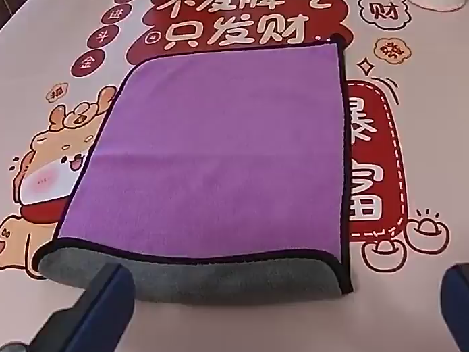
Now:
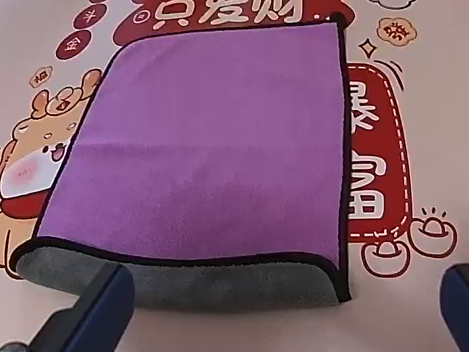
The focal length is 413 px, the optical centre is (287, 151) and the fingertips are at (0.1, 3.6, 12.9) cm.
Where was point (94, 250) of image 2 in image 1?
[114, 250]
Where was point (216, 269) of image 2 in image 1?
[228, 265]
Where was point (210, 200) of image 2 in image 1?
[221, 203]
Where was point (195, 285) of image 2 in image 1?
[208, 280]
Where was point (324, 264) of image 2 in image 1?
[328, 259]
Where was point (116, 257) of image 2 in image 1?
[134, 256]
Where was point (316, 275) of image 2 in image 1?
[321, 269]
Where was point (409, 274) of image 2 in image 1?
[406, 269]
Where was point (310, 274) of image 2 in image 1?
[315, 267]
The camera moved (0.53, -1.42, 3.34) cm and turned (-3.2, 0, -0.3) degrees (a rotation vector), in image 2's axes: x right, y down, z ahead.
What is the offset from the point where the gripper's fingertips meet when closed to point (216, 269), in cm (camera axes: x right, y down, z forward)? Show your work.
In image 1: (228, 265)
Lens distortion: small
Without the rotation = (228, 265) rotated by (3.2, 0, 0.3) degrees = (228, 240)
Shift in y = 240 - 269 = -29 px
Pixels from centre = 240 - 151 = 89 px
Depth = (focal length * move down - pixels from centre * move ahead) / shift = (413 * (-1.42) - 89 * 3.34) / (-29) = (-586.46 - 297.26) / (-29) = -883.72 / (-29) = 30.5 cm
Right of the camera: about -5.4 cm
Down from the camera: about 9.0 cm
Offset = (right, down, depth) - fingertips = (-5.4, 9.0, 30.5) - (0.1, 3.6, 12.9) = (-5.5, 5.4, 17.6) cm
Between the fingers? no
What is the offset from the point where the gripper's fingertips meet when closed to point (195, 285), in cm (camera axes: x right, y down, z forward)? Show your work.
In image 1: (208, 280)
Lens distortion: small
Without the rotation = (208, 280) rotated by (3.2, 0, 0.3) degrees = (209, 255)
Shift in y = 255 - 285 = -30 px
Pixels from centre = 255 - 151 = 104 px
Depth = (focal length * move down - pixels from centre * move ahead) / shift = (413 * (-1.42) - 104 * 3.34) / (-30) = (-586.46 - 347.36) / (-30) = -933.82 / (-30) = 31.1 cm
Right of the camera: about -7.3 cm
Down from the camera: about 10.6 cm
Offset = (right, down, depth) - fingertips = (-7.3, 10.6, 31.1) - (0.1, 3.6, 12.9) = (-7.4, 7.0, 18.2) cm
Between the fingers? no
